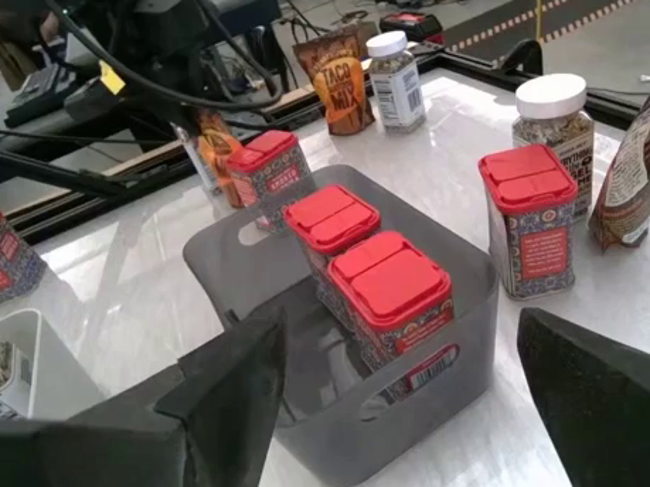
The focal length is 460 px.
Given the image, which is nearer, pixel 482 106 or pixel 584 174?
pixel 584 174

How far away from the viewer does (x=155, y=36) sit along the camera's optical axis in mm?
408

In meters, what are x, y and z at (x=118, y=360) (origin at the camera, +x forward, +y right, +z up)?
(0.400, -0.173, -0.098)

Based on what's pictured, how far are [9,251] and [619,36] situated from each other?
3.479m

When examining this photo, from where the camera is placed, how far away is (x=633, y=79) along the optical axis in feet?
7.773

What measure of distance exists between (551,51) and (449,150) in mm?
3008

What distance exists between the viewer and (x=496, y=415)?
255 millimetres

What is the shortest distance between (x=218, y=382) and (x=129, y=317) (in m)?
0.411

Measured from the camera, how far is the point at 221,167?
0.506 meters

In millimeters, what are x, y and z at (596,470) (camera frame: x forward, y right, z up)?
(74, 46, -39)

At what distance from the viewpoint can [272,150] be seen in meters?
0.433

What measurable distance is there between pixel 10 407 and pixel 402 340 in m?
0.242

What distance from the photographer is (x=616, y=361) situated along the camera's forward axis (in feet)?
0.235

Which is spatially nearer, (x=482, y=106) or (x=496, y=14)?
(x=482, y=106)

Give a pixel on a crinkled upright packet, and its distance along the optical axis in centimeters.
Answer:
(633,164), 28.4 centimeters

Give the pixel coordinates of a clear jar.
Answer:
[554,123]

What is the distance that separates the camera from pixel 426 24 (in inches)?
116.19

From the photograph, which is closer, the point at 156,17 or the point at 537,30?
the point at 156,17

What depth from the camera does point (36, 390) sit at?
270 millimetres
